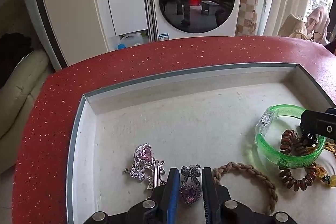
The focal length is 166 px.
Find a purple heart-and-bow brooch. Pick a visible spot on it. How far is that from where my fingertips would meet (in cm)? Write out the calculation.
Where the fingertips would meet: pixel (190, 173), depth ~ 13.1 cm
Purple heart-and-bow brooch: pixel (190, 189), depth ~ 12.4 cm
Ahead = object depth - fingertip depth = 12.4 - 13.1 = -0.7 cm
Right of the fingertips ~ -0.1 cm
Down from the fingertips ~ 1.2 cm
Total distance = sqrt(ahead**2 + right**2 + down**2) = sqrt((-0.7)**2 + (-0.1)**2 + 1.2**2) = 1.4 cm
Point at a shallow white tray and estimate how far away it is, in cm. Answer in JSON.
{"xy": [162, 97], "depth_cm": 18.6}
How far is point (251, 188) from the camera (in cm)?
13.0
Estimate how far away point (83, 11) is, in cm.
47.8
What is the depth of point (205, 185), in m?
0.098
